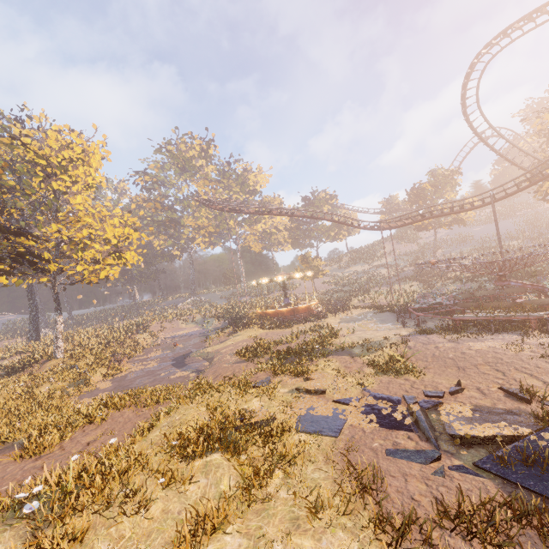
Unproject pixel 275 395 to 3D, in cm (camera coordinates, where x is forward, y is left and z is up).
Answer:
(1074, -5, -472)

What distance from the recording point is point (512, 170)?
62.2 m

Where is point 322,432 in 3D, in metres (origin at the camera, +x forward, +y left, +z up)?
(7.98, -1.41, -4.60)

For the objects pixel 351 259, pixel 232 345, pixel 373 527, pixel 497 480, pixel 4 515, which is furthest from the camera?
pixel 351 259

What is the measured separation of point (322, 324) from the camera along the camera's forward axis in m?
24.9

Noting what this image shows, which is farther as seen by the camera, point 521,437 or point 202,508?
point 521,437

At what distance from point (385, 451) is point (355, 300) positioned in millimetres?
30852

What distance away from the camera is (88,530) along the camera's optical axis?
17.4 ft

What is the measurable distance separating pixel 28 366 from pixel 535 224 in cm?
7527

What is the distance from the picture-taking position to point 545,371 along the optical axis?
30.7 feet

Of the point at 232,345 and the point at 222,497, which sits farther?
the point at 232,345

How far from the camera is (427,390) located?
9.32m

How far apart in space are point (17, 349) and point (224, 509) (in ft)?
125

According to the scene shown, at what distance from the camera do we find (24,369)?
888 inches

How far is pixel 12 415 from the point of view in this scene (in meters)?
13.3

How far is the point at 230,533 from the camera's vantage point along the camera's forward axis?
5004mm

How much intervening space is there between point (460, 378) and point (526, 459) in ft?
16.2

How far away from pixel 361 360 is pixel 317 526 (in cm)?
906

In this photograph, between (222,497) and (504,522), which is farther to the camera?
(222,497)

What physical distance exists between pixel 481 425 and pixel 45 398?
19.7 metres

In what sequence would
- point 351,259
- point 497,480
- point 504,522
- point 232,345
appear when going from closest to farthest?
point 504,522 < point 497,480 < point 232,345 < point 351,259

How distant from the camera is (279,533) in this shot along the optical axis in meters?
5.02

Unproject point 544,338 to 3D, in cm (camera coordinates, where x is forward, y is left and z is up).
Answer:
(1191, -1171, -277)
